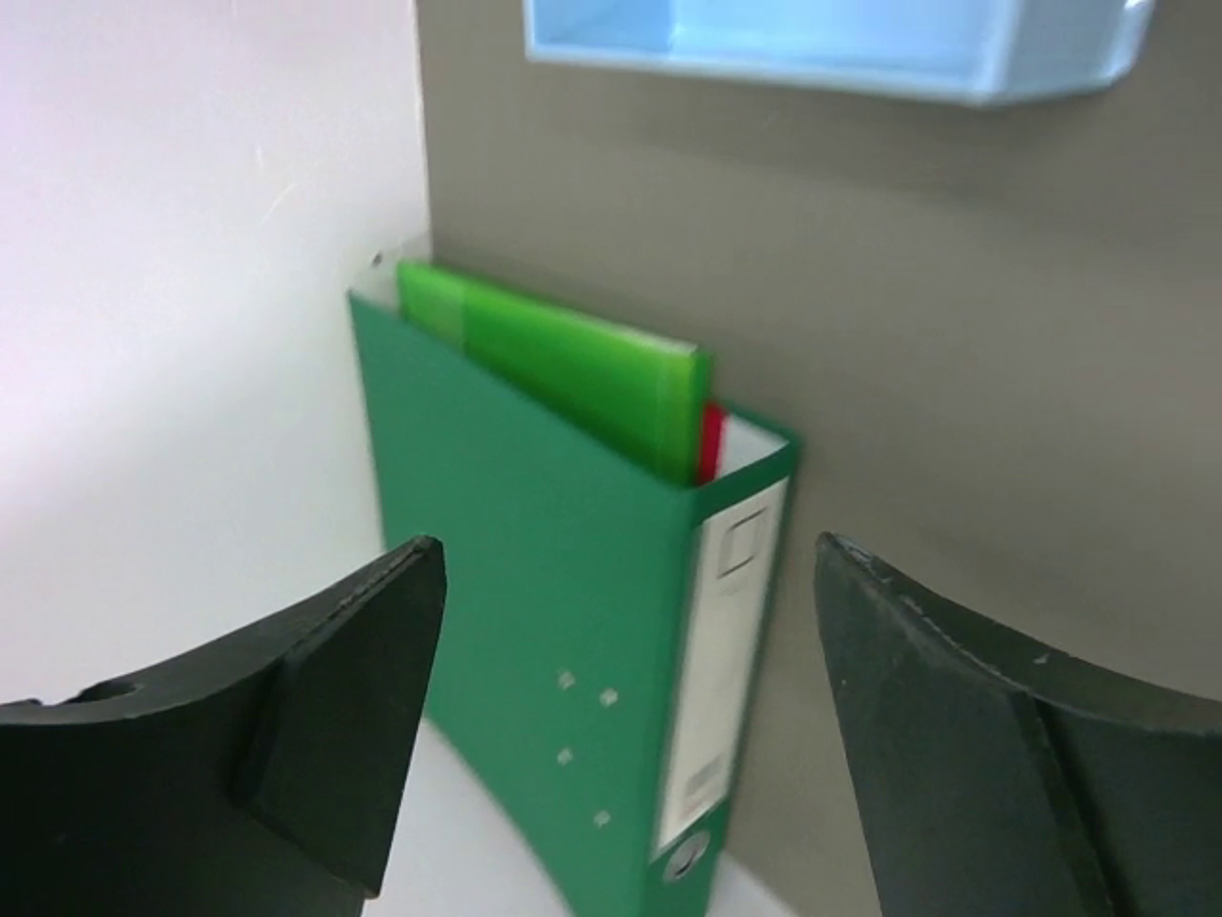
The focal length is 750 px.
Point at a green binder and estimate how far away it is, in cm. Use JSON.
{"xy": [608, 602], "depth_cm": 30.9}
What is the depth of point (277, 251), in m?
0.421
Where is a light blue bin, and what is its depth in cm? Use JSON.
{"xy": [961, 56], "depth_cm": 22.0}
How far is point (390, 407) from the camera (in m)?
0.440
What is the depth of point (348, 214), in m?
0.440
